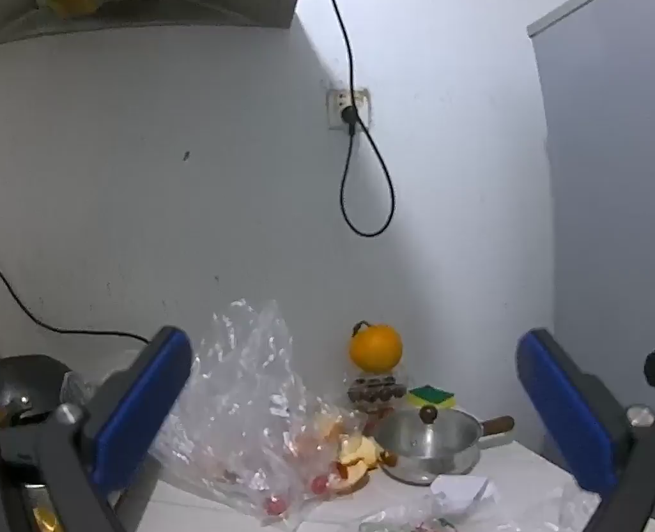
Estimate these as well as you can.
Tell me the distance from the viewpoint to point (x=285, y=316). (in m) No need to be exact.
Roughly 0.77 m
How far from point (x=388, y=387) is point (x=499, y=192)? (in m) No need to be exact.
Roughly 0.53 m
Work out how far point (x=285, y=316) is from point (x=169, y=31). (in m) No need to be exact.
Roughly 0.65 m
